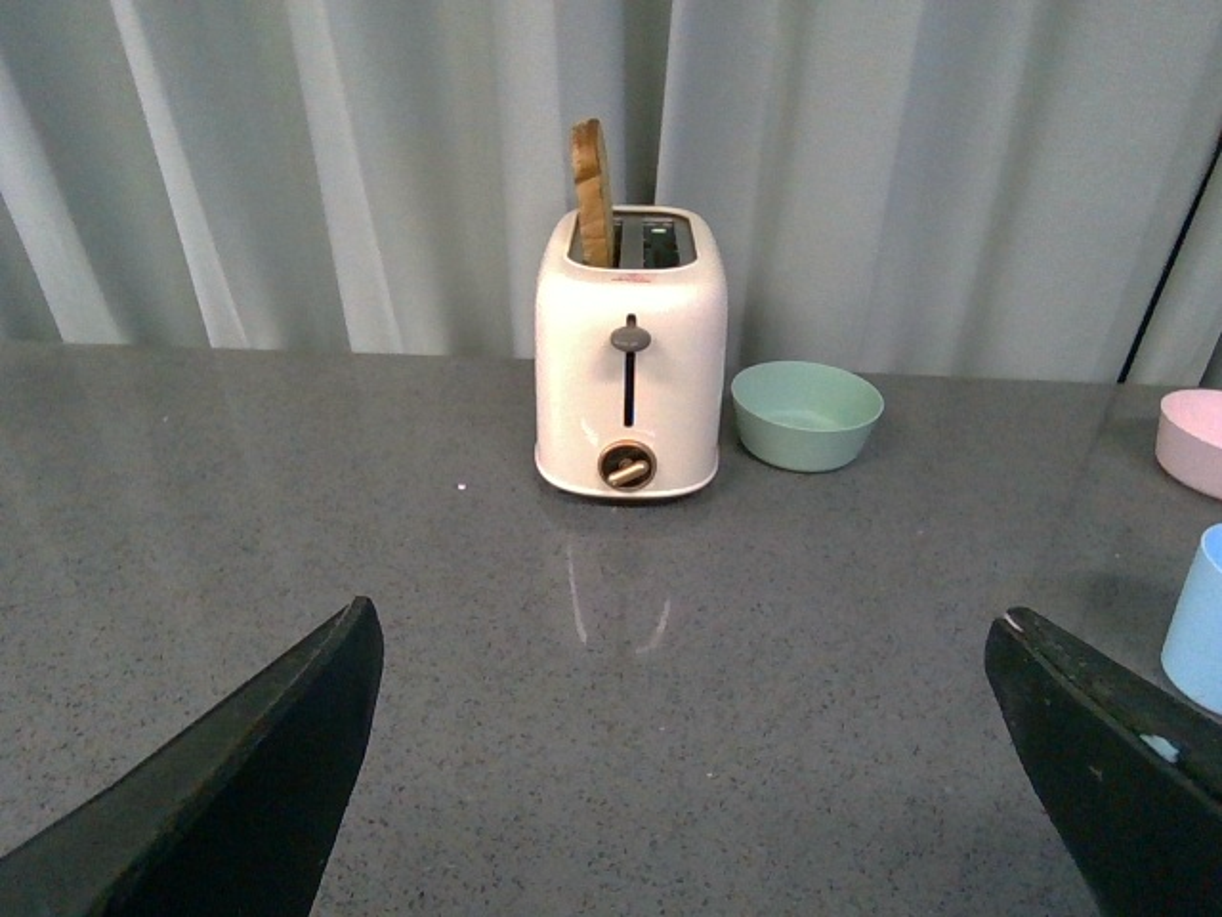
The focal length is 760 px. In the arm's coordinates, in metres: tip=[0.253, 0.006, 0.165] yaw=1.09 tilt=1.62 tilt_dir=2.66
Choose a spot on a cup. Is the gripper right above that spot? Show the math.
Cup: pixel (1194, 635)
Spot straight below the gripper: below the image
Gap right in the image ≈ 0.309 m
Gap up in the image ≈ 0.236 m
Image right, in the arm's axes = (cos(yaw), sin(yaw)) = (cos(1.09), sin(1.09)) = (0.462, 0.887)
Image up, in the arm's axes = (-sin(yaw), cos(yaw)) = (-0.887, 0.462)
Move = gap right · image right + gap up · image up = 0.309 · (0.462, 0.887) + 0.236 · (-0.887, 0.462) = (-0.067, 0.383) m
New position = tip + move = (0.253, 0.006) + (-0.067, 0.383) = (0.186, 0.389) m
Length of the move = √((-0.067)² + 0.383²) = 0.389 m
Lined up (within 0.02 m)? 0.389 ≥ 0.02, so no
